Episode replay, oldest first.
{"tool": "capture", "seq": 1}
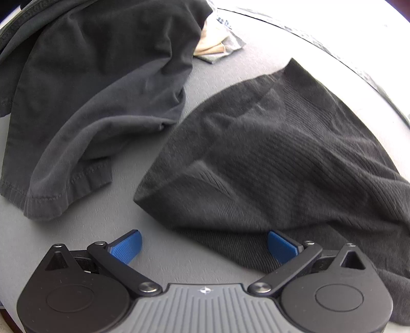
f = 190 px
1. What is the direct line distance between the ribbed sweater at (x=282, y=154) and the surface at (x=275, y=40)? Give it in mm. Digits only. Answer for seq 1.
303
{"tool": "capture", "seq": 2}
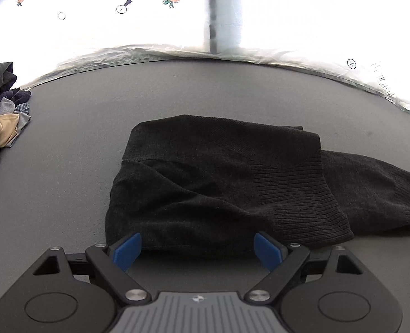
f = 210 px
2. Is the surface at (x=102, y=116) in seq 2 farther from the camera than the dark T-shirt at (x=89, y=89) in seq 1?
Yep.
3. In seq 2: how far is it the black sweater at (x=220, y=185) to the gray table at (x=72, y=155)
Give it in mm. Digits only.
240
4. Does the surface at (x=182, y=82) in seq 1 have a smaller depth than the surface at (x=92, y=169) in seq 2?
Yep.
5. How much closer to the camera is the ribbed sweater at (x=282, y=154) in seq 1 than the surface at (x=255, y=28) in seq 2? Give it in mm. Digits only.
221
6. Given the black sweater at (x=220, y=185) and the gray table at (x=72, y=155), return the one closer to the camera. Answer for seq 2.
black sweater
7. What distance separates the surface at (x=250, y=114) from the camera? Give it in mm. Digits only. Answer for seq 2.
324
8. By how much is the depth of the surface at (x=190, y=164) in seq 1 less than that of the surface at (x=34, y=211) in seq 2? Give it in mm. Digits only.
62
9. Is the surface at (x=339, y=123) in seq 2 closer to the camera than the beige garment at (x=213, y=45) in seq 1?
Nope.
